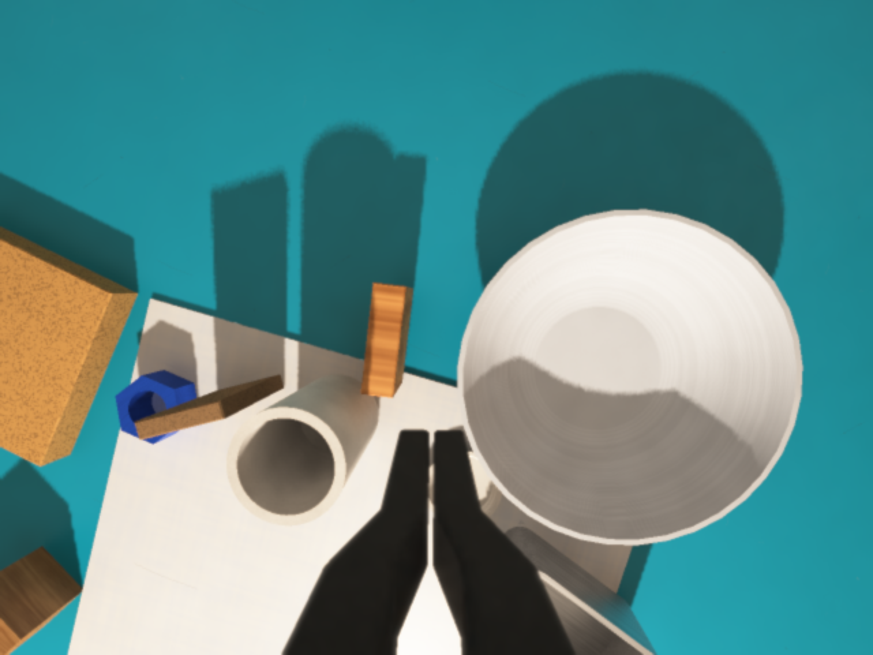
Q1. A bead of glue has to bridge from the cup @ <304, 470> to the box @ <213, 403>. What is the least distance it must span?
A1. 12 mm

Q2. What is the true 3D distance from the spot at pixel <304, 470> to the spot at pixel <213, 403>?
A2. 66 mm

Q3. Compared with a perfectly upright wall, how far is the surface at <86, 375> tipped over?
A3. 1°

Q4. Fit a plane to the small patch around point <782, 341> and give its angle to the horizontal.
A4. 64°

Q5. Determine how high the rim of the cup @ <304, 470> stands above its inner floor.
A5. 78 mm

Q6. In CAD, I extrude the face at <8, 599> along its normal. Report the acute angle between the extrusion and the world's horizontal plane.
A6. 0°

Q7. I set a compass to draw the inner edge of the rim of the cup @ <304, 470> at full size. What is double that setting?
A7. 46 mm

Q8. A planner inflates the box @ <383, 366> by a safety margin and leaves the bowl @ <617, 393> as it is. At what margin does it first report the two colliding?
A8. 33 mm

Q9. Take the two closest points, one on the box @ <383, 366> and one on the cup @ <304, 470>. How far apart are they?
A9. 8 mm

